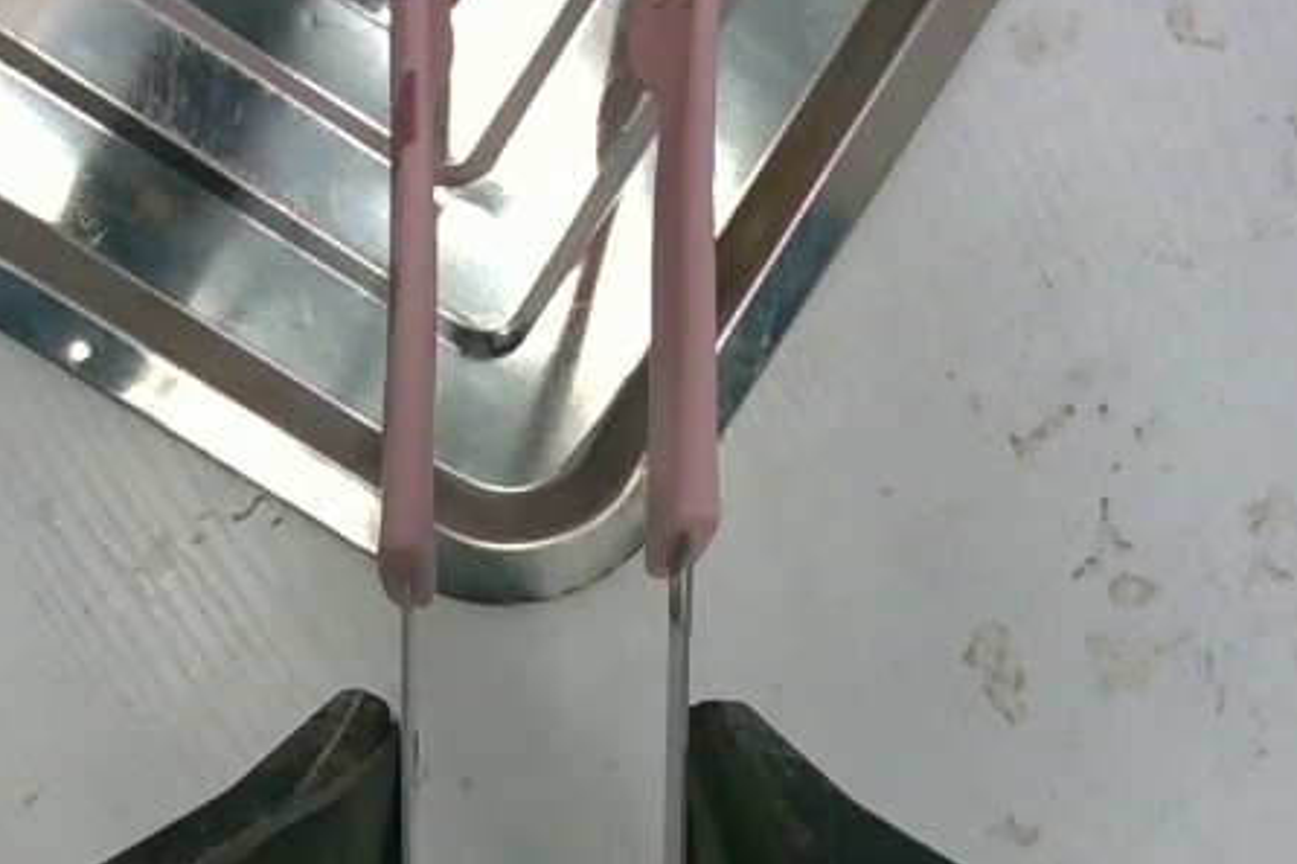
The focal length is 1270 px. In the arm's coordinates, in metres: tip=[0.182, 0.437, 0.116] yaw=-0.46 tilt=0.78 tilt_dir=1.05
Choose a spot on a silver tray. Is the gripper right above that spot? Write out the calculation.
Silver tray: pixel (36, 65)
Spot straight below the gripper: (515, 614)
Gap right in the image ≈ -0.088 m
Gap up in the image ≈ 0.103 m
Image right, in the arm's axes = (cos(yaw), sin(yaw)) = (cos(-0.46), sin(-0.46)) = (0.896, -0.444)
Image up, in the arm's axes = (-sin(yaw), cos(yaw)) = (0.444, 0.896)
Move = gap right × image right + gap up × image up = -0.088 × (0.896, -0.444) + 0.103 × (0.444, 0.896) = (-0.033, 0.131) m
Target = tip + move = (0.182, 0.437) + (-0.033, 0.131) = (0.149, 0.568) m
Length of the move = √((-0.033)² + 0.131²) = 0.135 m
Lined up (within 0.02 m)? 0.135 ≥ 0.02, so no
